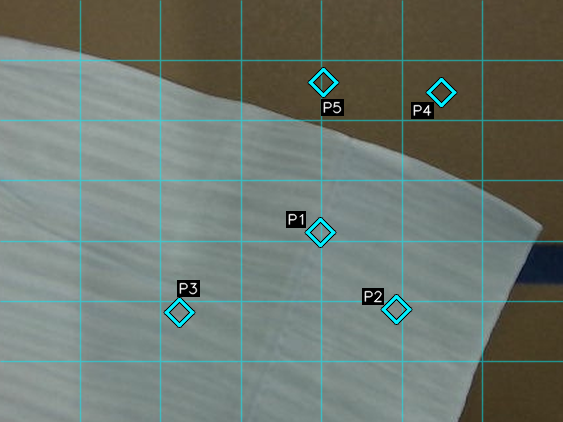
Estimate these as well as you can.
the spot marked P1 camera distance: 15.4 cm.
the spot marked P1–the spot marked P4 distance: 4.6 cm.
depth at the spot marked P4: 15.1 cm.
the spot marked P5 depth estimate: 15.3 cm.
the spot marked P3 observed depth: 15.7 cm.
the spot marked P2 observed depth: 15.3 cm.
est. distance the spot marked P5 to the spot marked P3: 6.8 cm.
